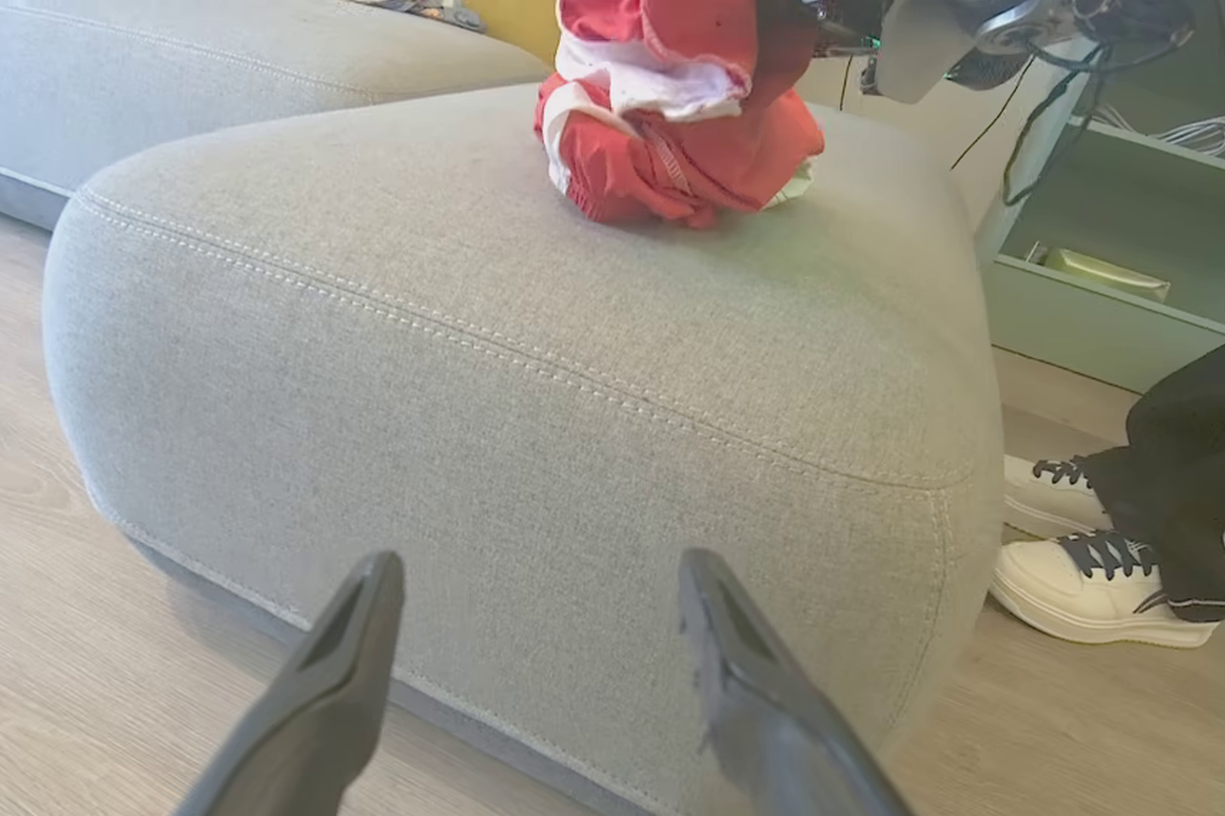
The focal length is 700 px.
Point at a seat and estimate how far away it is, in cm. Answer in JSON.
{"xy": [507, 365], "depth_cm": 31.5}
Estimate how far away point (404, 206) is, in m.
0.37
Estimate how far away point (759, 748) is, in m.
0.07
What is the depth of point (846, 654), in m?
0.30
